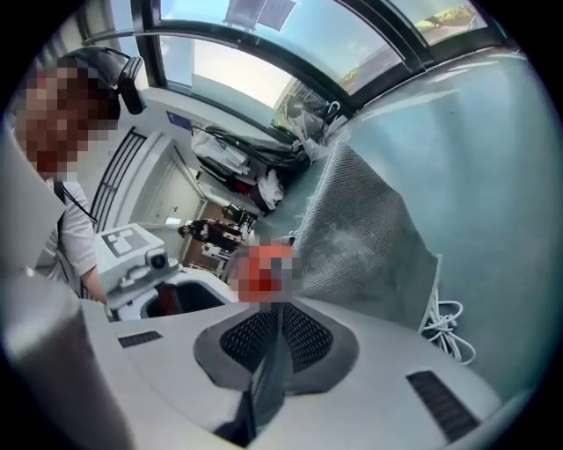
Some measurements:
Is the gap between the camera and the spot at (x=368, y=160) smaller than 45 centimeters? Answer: nope
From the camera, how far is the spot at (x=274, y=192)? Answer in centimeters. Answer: The depth is 166.0 centimeters.
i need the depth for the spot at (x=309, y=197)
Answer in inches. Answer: The depth is 44.8 inches.
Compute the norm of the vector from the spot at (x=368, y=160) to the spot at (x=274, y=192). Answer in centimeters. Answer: About 116.2 centimeters apart.
